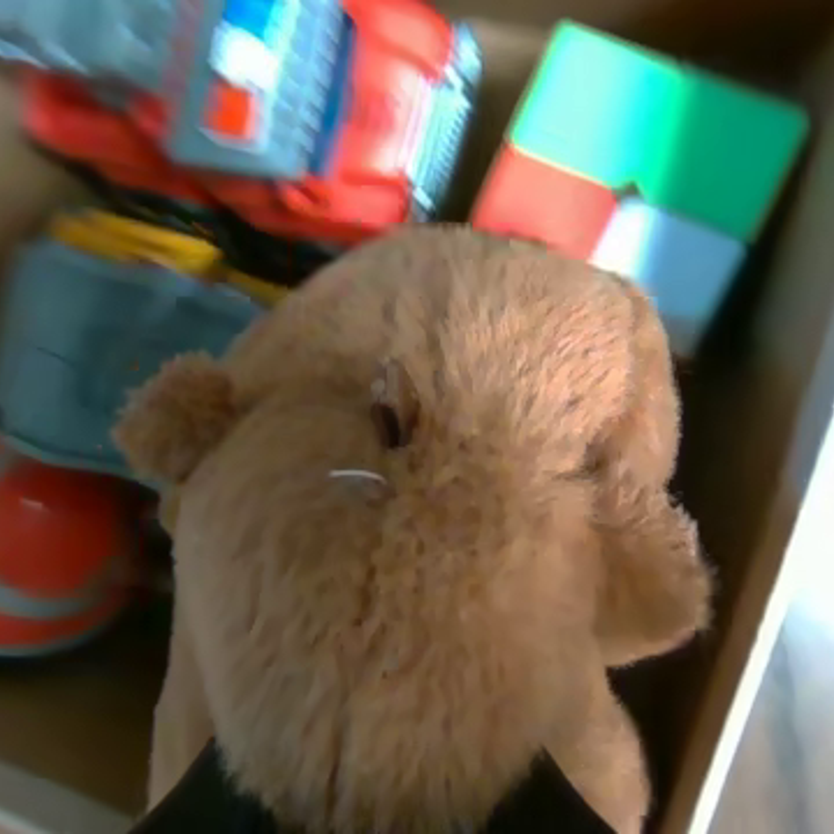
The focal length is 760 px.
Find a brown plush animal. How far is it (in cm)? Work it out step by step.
Position in the image: (411, 455)
Edge pixels: (170, 530), (693, 530)
Size in pixels = 693 - 170 = 523 px
Real size ~ 5.4 cm
Distance from the camera = focal length * real size / size in pixels = 760 * 5.4 / 523 = 7.8 cm
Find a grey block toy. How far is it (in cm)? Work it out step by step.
Position in the image: (100, 316)
Edge pixels: (90, 469), (141, 264)
Size in pixels = sqrt((141 - 90)**2 + (469 - 264)**2) = 211 px
Real size ~ 4.4 cm
Distance from the camera = focal length * real size / size in pixels = 760 * 4.4 / 211 = 15.8 cm
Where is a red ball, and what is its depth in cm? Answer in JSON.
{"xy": [15, 540], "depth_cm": 16.5}
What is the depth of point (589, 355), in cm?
8.3
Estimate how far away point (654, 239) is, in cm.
14.7
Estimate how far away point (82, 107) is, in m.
0.173
